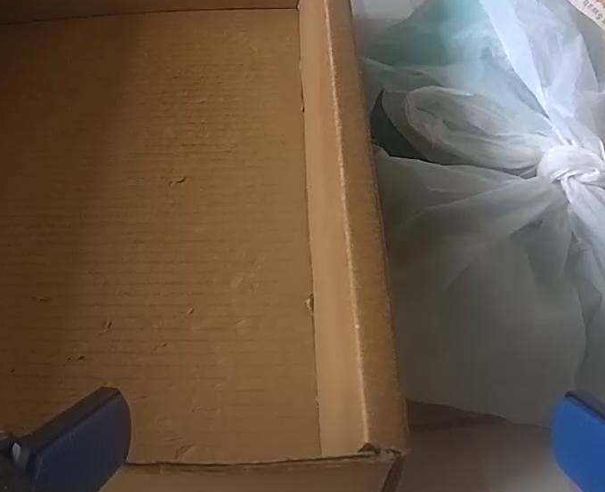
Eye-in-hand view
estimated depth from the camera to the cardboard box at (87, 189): 35.2 cm
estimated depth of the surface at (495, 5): 29.5 cm
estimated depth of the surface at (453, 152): 26.6 cm
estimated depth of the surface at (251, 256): 32.7 cm
